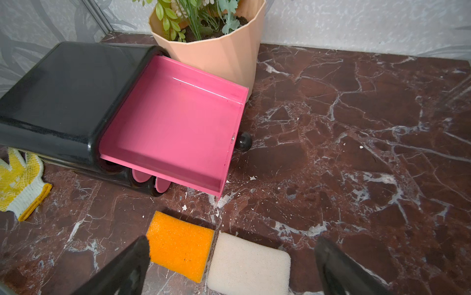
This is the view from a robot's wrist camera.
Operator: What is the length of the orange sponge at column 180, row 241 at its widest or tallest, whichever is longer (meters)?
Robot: 0.112 m
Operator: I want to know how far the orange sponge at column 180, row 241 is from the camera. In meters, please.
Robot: 0.274 m
